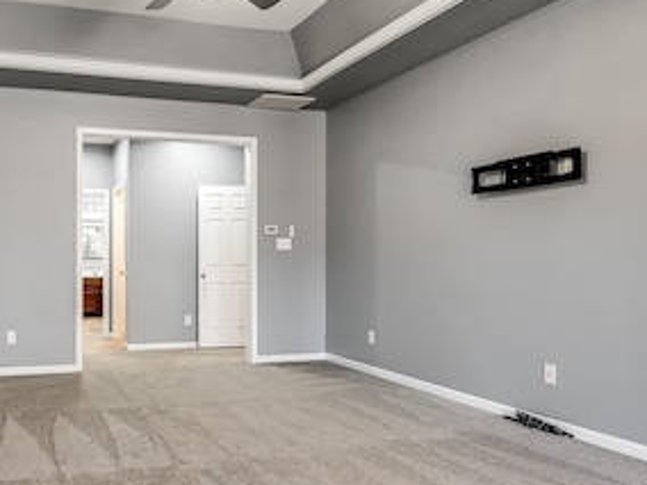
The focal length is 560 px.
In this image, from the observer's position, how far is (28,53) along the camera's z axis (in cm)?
404

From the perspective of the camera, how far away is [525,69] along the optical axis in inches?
166

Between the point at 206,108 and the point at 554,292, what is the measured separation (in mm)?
3403

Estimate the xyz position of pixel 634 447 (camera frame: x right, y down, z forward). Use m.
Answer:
(1.56, 1.11, 3.60)

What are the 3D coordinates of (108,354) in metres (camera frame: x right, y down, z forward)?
(-2.49, 1.29, 6.02)

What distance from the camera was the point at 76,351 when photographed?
4.82 metres

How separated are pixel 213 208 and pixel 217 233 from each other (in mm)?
323

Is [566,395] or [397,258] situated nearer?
[566,395]

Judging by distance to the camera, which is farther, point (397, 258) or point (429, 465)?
point (397, 258)

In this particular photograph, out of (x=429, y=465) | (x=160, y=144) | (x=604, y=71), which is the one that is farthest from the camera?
(x=160, y=144)

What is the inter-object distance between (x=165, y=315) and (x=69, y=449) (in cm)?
391

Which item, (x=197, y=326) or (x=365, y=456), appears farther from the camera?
(x=197, y=326)

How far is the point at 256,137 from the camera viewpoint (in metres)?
5.85

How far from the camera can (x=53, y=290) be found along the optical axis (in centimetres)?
474

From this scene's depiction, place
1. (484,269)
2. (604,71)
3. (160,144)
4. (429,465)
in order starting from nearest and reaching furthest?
(429,465), (604,71), (484,269), (160,144)

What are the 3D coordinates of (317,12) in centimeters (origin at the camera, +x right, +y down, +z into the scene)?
(-12, -184, 471)

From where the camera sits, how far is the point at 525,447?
358 centimetres

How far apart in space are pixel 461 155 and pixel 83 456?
11.3ft

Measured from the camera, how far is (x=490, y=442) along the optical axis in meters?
3.62

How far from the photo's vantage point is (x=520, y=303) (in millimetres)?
4229

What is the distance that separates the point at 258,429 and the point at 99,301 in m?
7.18

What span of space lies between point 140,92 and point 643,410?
428cm

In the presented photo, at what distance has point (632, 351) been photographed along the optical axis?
3637 millimetres
